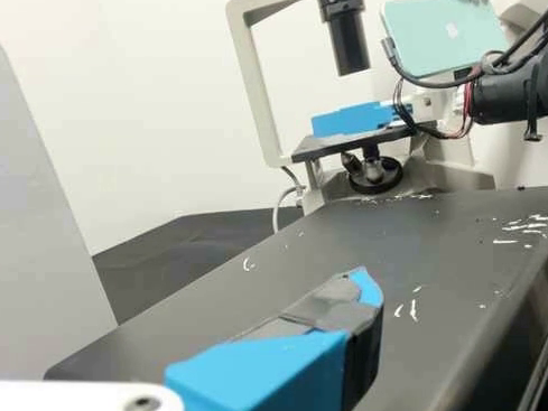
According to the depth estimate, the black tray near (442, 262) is 31.9 centimetres from the camera.
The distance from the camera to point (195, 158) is 114.6 centimetres.
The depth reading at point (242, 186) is 109.7 centimetres.
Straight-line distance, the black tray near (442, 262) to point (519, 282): 5.3 centimetres.
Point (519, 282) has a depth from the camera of 27.4 centimetres.
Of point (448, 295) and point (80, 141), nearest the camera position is point (448, 295).
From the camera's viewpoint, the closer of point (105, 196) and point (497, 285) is point (497, 285).
